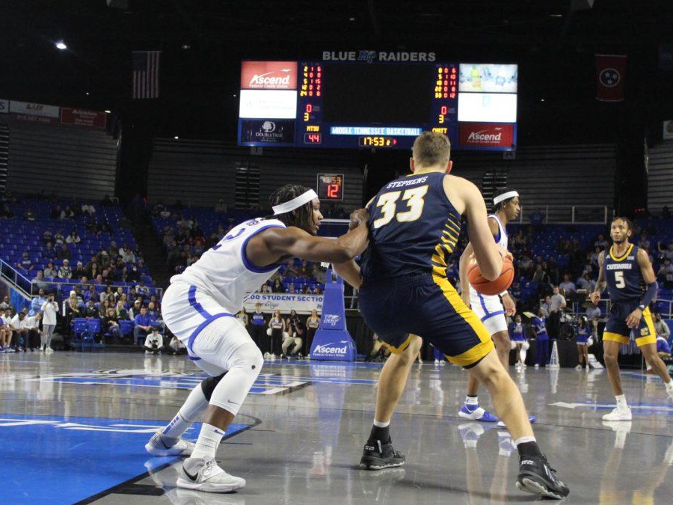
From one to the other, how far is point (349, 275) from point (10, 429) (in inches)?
104

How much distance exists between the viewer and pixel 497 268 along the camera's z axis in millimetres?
4178

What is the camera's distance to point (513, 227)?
2971 cm

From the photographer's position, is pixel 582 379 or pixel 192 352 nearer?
pixel 192 352

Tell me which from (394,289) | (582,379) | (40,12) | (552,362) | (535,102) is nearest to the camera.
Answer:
(394,289)

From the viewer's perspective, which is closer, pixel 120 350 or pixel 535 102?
pixel 120 350

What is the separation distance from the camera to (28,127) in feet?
104

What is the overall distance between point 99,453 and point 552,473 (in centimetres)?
247

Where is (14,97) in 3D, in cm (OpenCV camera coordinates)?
(-1272, -611, 3065)

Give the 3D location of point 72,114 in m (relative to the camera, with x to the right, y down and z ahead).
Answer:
(-10.79, -5.63, 31.75)

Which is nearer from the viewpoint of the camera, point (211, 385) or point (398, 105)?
point (211, 385)

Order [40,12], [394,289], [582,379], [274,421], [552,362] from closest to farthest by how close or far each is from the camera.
1. [394,289]
2. [274,421]
3. [582,379]
4. [552,362]
5. [40,12]

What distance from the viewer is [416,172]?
439 centimetres

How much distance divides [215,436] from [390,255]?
1.27 meters

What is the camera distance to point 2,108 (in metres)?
30.2

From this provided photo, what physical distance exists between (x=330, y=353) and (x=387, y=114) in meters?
6.30

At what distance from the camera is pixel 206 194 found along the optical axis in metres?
34.2

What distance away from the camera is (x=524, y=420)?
391 centimetres

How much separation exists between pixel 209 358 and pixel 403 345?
3.65ft

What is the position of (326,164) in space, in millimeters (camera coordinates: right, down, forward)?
(-445, -3892, 34186)

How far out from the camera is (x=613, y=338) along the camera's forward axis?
7.55 m

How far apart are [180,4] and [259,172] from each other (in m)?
13.2

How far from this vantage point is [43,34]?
956 inches
